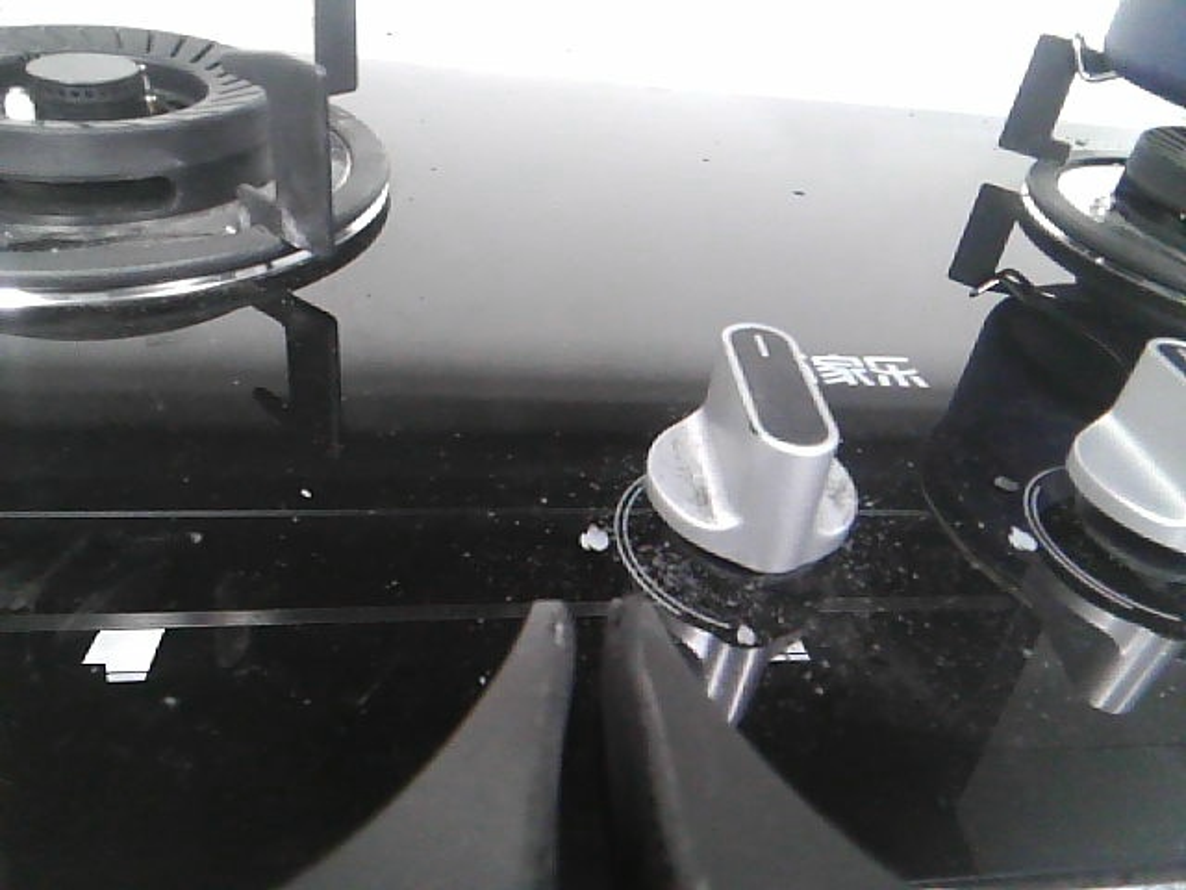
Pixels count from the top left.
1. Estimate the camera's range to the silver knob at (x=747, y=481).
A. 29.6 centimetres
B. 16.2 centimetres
B. 16.2 centimetres
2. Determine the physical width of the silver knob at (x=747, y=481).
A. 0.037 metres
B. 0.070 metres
A. 0.037 metres
